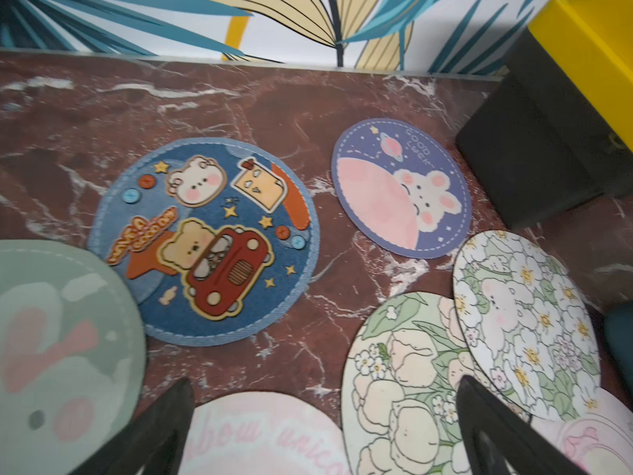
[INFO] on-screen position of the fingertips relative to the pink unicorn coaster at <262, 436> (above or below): above
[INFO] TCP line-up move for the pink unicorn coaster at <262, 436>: 43 millimetres left, 110 millimetres down
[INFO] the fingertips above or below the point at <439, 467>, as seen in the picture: above
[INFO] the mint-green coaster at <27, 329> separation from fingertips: 208 millimetres
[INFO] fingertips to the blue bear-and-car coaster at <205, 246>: 167 millimetres
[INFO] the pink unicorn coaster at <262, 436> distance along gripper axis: 43 millimetres
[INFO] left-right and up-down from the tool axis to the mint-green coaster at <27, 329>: 193 millimetres left, 40 millimetres down
